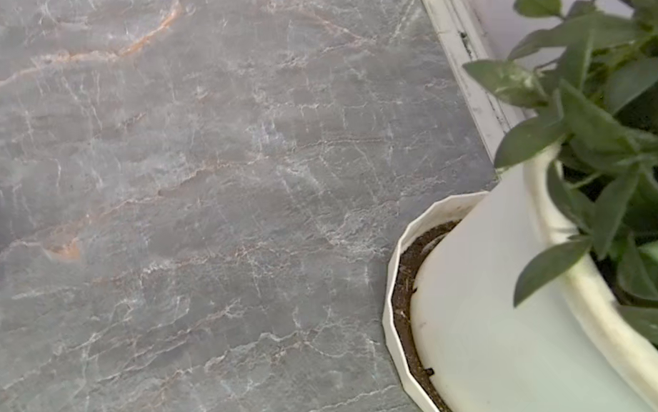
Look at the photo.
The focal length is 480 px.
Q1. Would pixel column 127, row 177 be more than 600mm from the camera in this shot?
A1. No.

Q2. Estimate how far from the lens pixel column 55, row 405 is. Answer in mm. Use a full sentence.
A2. In camera coordinates, pixel column 55, row 405 has a depth of 224mm.

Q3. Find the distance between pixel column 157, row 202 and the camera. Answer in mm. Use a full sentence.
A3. Pixel column 157, row 202 has a depth from the camera of 298mm.

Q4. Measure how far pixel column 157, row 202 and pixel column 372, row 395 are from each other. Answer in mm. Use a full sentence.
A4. Between pixel column 157, row 202 and pixel column 372, row 395, the distance is 169mm.

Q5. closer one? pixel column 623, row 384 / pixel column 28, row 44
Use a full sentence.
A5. Of pixel column 623, row 384 and pixel column 28, row 44, the shallower in depth is pixel column 623, row 384.

